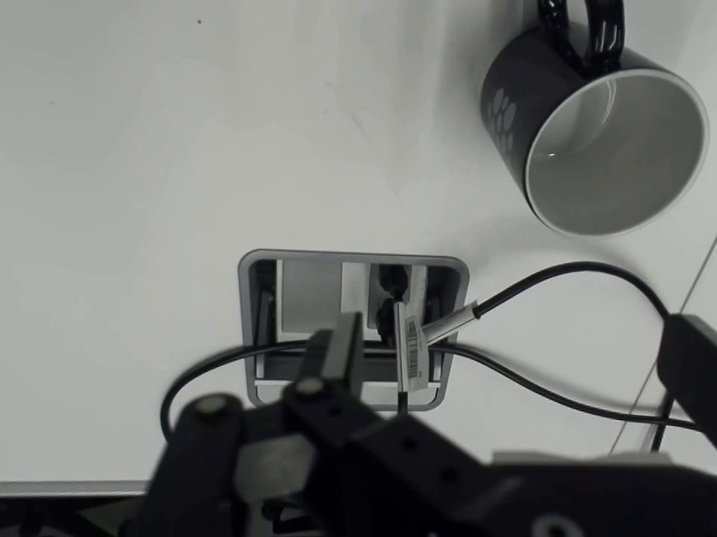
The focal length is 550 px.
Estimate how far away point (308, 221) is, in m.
0.355
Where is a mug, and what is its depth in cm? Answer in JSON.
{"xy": [595, 118], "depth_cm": 32.1}
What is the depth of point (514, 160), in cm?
25.7
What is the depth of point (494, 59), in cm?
30.7
